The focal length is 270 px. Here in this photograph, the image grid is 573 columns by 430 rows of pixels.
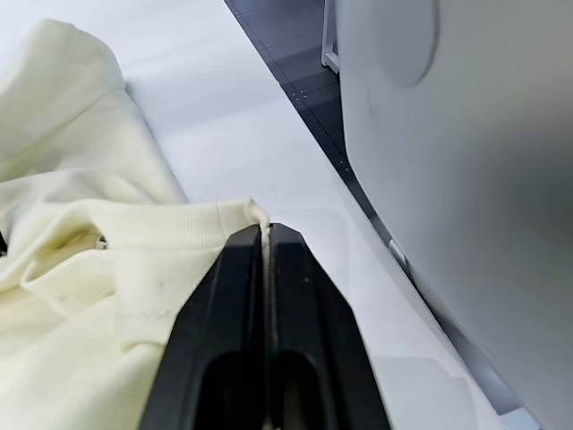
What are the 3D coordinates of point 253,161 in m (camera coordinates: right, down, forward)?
(-0.020, -0.042, 0.171)

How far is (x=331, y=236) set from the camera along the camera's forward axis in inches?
5.35

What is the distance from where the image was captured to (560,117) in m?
0.05

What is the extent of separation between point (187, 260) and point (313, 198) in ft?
0.26

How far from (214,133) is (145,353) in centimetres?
14.9

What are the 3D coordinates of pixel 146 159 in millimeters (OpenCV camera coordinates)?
(-78, -38, 153)

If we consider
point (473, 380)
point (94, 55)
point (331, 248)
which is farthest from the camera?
point (94, 55)

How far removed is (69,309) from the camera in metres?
0.10

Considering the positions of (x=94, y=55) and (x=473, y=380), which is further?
(x=94, y=55)

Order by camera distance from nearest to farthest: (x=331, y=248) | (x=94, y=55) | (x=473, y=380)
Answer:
1. (x=473, y=380)
2. (x=331, y=248)
3. (x=94, y=55)

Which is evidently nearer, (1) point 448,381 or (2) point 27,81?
(1) point 448,381

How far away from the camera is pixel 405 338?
0.357ft

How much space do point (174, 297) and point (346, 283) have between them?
73 mm

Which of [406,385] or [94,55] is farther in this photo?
[94,55]

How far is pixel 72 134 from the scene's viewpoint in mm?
165

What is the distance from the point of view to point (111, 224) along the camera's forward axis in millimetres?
111

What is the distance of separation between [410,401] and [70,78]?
0.25 meters

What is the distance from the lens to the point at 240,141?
0.599ft

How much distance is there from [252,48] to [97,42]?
12.3 centimetres

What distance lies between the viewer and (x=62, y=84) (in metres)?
0.17

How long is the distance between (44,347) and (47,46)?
0.571 feet

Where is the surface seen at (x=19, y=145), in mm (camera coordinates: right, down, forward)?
(-153, -47, 154)

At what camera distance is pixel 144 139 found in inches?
6.46
